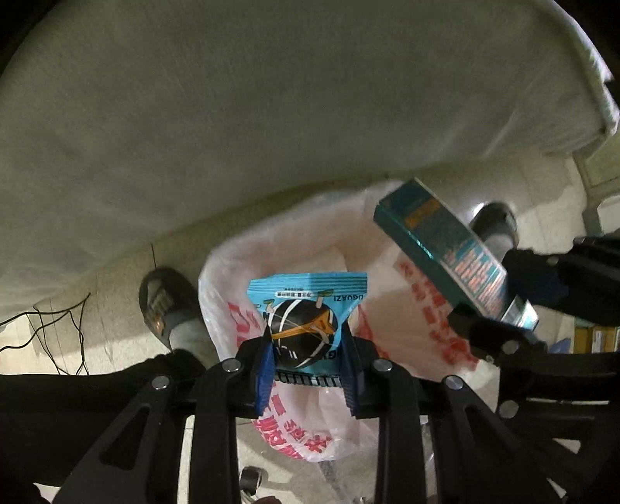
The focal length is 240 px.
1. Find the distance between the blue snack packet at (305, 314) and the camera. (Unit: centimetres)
9.4 cm, roughly.
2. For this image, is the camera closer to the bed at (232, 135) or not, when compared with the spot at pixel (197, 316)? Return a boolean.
true
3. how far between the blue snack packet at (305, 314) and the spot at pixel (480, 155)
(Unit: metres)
I'd say 0.293 m.
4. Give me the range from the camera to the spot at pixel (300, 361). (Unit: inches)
The depth is 3.7 in.
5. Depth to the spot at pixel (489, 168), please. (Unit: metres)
Maybe 0.453 m.
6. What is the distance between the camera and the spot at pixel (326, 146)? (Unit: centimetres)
Around 15.2 cm.
